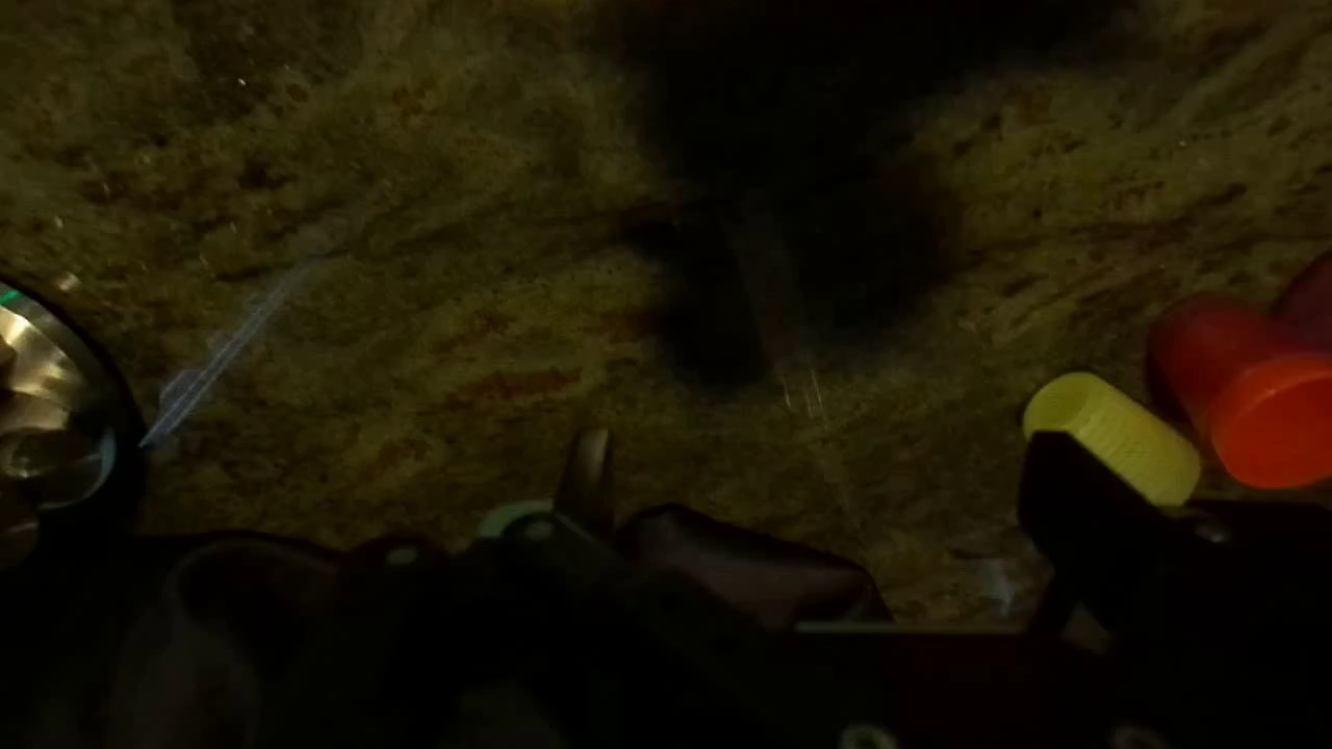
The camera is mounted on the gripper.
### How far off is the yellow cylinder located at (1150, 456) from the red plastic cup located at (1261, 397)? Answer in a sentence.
Measured in 3D, the distance from the red plastic cup located at (1261, 397) to the yellow cylinder located at (1150, 456) is 0.081 m.

